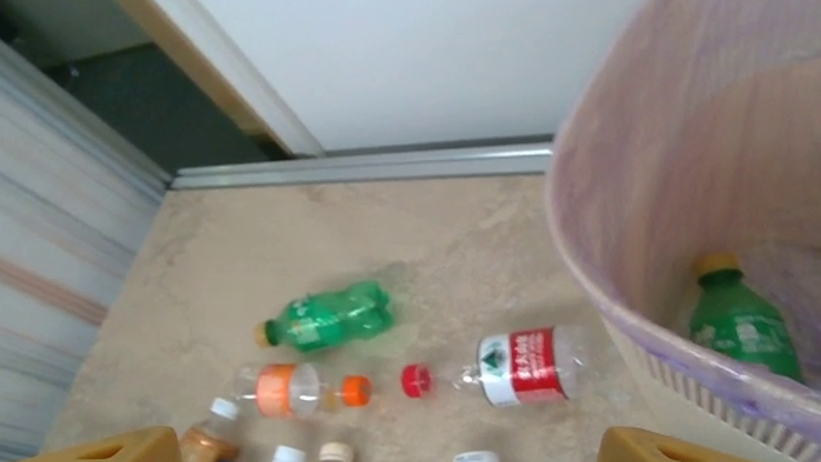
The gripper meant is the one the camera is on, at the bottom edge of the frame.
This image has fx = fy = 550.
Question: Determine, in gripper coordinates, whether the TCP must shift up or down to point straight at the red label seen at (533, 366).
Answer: Down

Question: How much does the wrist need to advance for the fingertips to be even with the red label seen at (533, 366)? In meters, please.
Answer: 0.282 m

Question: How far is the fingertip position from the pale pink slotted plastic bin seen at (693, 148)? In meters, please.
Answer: 0.329 m

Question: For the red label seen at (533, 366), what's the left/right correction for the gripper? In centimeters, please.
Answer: Right by 11.5 cm

